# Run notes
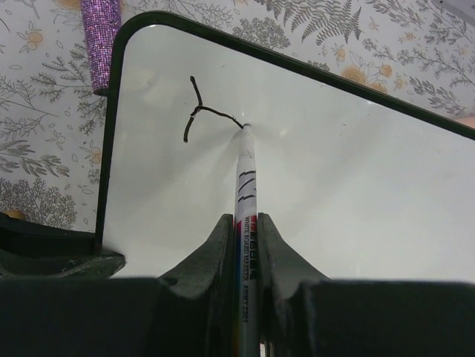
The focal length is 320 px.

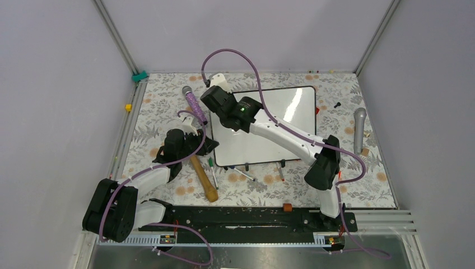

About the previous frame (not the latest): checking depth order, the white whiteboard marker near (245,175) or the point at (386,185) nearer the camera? the white whiteboard marker near (245,175)
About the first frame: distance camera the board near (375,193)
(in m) 0.211 m
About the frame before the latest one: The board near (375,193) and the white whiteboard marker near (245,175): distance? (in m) 0.113 m
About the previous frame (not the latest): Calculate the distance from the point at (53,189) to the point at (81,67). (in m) 0.137 m
